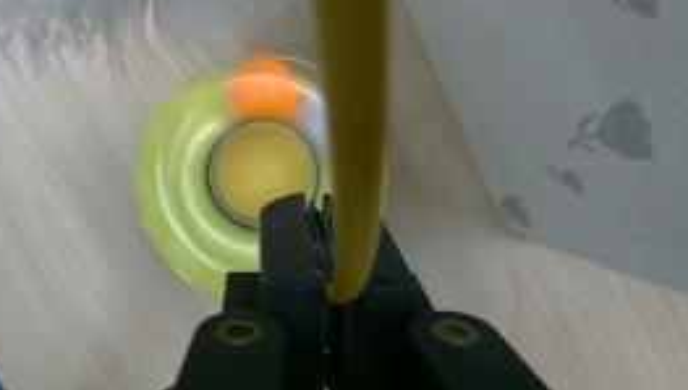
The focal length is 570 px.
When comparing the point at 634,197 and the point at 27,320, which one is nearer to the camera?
the point at 634,197

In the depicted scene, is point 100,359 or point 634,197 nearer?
point 634,197

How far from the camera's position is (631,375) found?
33.4cm

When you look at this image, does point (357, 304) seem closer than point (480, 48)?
Yes

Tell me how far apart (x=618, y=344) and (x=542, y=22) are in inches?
8.32

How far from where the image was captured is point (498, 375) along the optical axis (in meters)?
0.067

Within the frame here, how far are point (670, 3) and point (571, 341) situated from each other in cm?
22.0

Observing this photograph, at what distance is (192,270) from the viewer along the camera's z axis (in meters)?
0.177

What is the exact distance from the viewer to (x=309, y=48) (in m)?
0.277

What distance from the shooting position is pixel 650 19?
156 mm

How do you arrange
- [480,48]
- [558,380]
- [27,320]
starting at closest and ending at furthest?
[480,48] < [27,320] < [558,380]

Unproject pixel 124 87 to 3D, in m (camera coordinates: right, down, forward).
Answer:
(-0.104, -0.051, 0.259)

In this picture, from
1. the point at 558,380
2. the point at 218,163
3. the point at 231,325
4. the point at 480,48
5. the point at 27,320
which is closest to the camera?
the point at 231,325

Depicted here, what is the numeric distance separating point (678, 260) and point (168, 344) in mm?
215

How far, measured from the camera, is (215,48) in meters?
0.267

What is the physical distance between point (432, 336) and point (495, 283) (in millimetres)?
247

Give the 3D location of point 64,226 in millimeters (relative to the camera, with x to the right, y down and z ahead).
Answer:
(-134, 15, 257)

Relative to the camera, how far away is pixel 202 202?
0.569 feet

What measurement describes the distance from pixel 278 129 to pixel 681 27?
0.346 ft

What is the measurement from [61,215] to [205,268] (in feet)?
0.402

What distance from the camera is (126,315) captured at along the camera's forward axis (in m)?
0.268

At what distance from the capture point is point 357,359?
0.270 ft

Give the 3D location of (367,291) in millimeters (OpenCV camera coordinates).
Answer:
(3, 14, 83)
